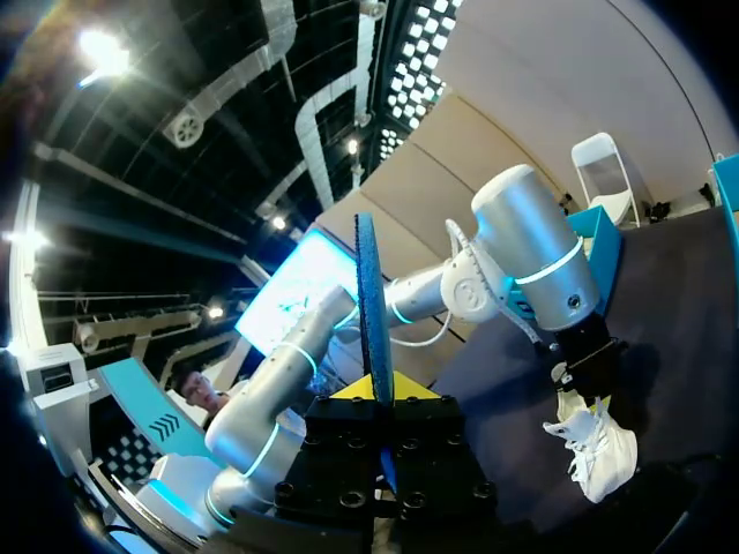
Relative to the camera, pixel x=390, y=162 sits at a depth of 7.6ft.
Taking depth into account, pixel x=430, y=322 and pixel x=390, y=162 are 5.5ft apart.
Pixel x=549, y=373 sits 1.6ft from the camera.
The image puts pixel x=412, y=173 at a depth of 7.7ft.
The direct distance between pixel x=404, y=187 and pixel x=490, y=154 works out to 3.5ft.
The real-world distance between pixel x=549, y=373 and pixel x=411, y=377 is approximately 5.7ft.
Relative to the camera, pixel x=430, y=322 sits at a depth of 6.8ft.
